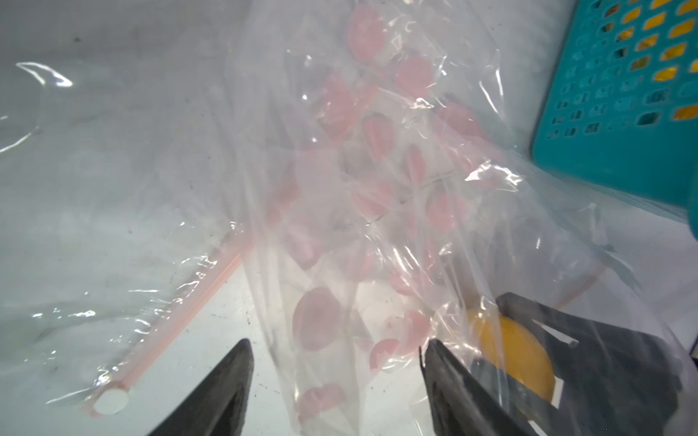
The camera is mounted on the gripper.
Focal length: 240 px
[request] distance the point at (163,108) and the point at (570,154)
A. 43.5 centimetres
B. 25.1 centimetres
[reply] B.
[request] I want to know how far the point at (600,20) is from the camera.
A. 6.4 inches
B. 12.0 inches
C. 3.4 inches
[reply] A.
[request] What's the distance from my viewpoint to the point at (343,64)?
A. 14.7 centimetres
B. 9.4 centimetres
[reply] A.
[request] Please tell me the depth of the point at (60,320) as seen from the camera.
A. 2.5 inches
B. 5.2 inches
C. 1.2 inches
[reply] B.
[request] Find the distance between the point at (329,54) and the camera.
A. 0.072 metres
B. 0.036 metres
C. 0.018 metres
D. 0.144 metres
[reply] D.
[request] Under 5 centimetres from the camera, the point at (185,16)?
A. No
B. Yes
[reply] A.
